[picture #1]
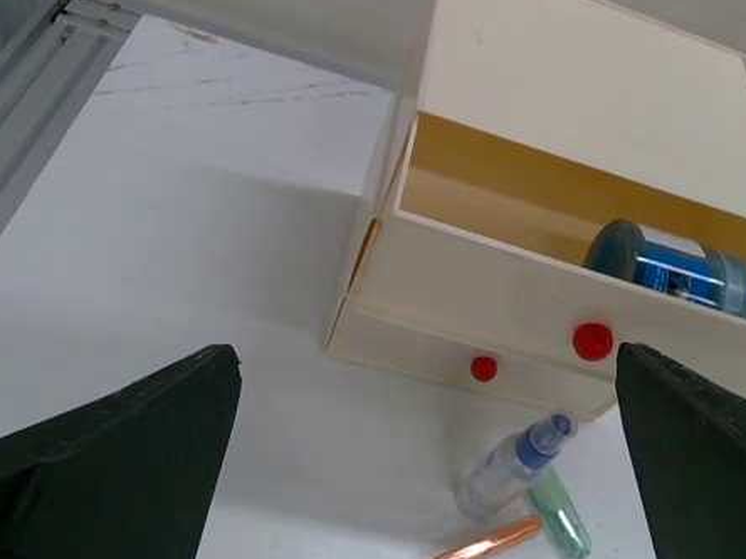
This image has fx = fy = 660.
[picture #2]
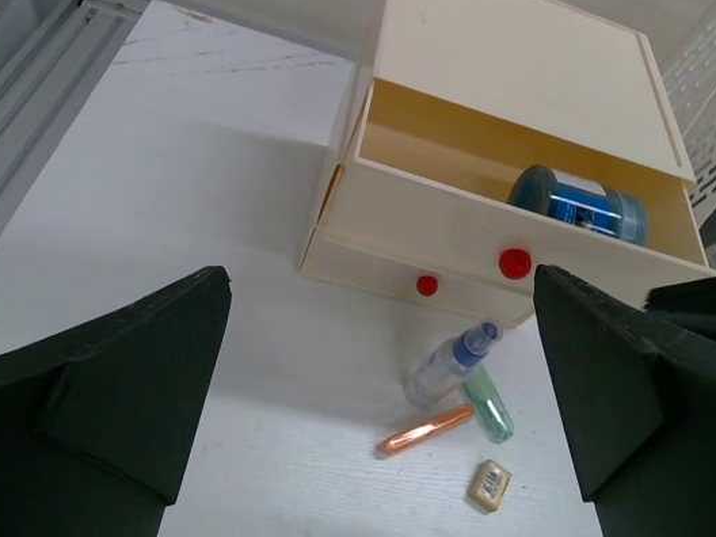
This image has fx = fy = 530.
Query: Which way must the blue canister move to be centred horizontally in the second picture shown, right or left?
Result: left
